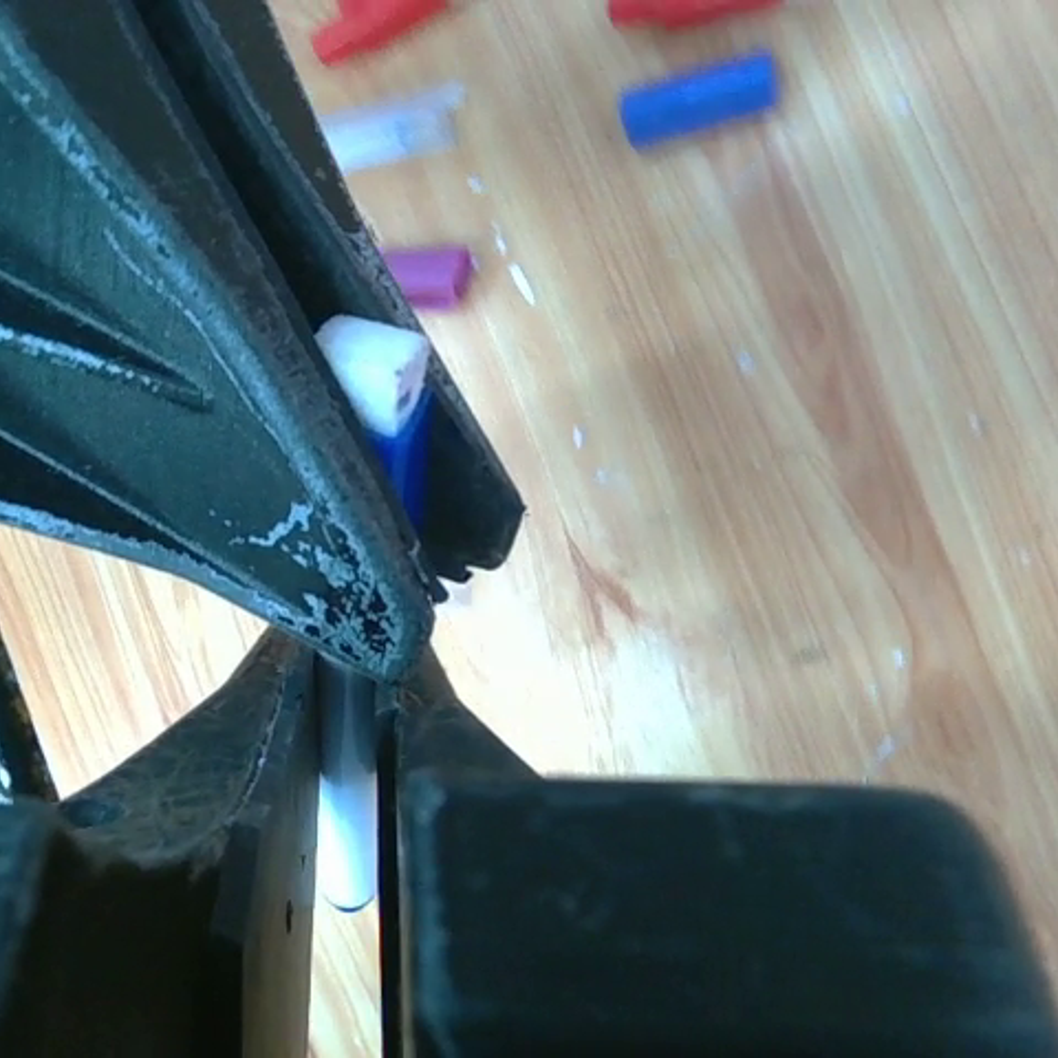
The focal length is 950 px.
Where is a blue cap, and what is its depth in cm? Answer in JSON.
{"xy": [721, 93], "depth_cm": 19.0}
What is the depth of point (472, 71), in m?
0.221
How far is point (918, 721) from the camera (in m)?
0.196
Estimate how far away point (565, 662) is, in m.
0.230
